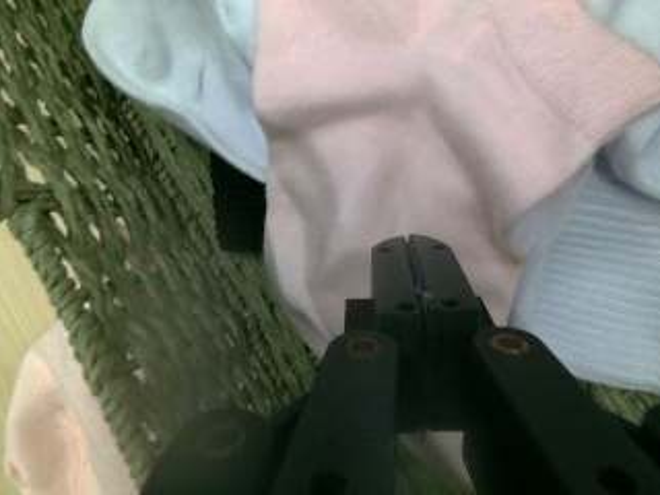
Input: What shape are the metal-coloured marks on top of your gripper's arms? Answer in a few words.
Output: Round, like small rings
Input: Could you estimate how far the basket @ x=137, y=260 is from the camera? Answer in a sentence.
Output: Its depth is about 13 centimeters.
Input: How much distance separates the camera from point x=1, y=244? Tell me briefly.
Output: Looks like 21 centimeters.
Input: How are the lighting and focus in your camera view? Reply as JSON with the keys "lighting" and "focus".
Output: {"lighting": "even, moderately bright", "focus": "slightly soft"}
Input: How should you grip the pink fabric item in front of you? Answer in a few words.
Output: Pinch a fold and lift gently
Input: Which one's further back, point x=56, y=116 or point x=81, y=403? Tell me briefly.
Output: Looks like point x=81, y=403.
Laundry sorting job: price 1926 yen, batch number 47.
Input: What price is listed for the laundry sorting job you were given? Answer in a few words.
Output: 1926 yen
